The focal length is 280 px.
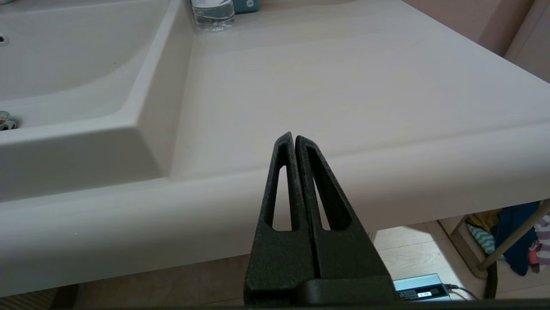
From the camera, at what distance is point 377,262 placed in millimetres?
72

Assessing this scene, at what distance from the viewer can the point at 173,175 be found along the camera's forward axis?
22.0cm

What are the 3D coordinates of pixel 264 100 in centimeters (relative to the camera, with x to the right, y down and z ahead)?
(-1.3, -5.8, 29.0)

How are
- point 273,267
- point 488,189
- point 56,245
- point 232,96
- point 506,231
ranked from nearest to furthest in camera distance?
point 273,267
point 56,245
point 488,189
point 232,96
point 506,231

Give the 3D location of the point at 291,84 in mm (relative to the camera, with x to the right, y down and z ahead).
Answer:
(16, -81, 309)

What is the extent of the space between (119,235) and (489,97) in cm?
34.4

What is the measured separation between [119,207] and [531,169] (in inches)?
12.61

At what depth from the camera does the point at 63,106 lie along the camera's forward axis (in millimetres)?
405

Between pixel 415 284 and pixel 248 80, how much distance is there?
0.89 m

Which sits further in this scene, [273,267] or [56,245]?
[56,245]

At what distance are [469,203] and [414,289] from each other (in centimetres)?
79.0

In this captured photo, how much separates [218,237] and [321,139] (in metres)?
0.12

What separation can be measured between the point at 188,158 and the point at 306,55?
0.21 m

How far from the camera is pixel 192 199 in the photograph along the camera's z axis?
20.0 centimetres

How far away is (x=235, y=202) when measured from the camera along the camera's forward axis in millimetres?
199

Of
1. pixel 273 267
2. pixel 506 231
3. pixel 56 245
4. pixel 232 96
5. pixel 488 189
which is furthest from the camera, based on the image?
pixel 506 231

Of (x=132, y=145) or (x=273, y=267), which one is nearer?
(x=273, y=267)

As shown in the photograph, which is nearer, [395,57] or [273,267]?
[273,267]

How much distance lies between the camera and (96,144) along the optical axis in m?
0.19

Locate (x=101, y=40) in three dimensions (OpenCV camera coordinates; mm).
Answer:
(-272, -179, 423)

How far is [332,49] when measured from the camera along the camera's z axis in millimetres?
360

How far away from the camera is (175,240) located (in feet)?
0.66

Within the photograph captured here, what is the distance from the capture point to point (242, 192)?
0.657 feet
